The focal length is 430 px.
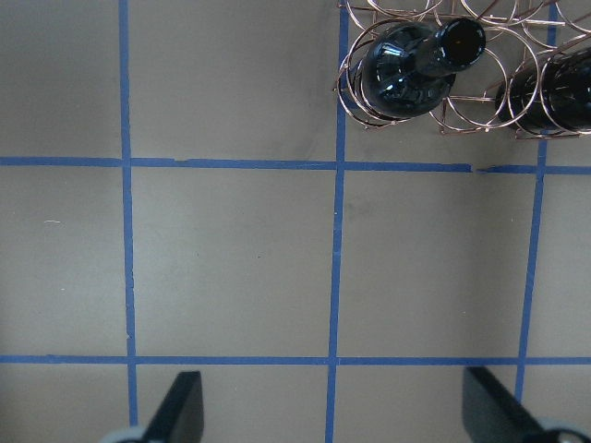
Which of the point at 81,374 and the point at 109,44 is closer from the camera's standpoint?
the point at 109,44

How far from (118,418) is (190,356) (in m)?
0.12

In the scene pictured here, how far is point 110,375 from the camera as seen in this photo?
519mm

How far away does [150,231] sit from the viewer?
1.630ft

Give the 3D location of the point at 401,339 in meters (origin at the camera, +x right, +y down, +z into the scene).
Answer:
(0.123, 0.149, 0.525)

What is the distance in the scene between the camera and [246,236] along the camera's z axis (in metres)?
0.50

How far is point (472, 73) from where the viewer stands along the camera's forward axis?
0.48 metres

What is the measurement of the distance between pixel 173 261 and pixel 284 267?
13.2 cm

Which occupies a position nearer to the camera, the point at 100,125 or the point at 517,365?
the point at 100,125

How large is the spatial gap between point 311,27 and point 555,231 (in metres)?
0.37

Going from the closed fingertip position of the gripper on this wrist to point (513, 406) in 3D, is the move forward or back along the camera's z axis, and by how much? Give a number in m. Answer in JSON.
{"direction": "back", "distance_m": 0.043}

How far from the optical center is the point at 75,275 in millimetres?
501

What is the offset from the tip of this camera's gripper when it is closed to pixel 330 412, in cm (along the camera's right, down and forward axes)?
(2.6, 18.3, 37.6)

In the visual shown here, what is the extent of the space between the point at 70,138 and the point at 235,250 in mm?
224

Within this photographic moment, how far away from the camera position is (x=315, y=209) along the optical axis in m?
0.50

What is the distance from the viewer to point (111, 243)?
0.50 metres

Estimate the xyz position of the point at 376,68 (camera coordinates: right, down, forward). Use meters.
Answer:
(0.057, -0.113, 0.322)

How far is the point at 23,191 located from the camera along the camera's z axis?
0.49 metres

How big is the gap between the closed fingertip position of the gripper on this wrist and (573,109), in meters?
0.33

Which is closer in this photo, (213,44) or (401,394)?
(213,44)

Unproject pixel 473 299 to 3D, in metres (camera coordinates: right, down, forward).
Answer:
(0.210, 0.099, 0.521)

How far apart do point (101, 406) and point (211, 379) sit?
0.14 meters

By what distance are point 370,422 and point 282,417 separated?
4.42 inches

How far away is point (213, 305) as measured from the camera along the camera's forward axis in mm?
512

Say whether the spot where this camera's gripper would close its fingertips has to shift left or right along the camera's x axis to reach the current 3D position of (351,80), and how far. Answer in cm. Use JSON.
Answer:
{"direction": "right", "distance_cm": 3.5}
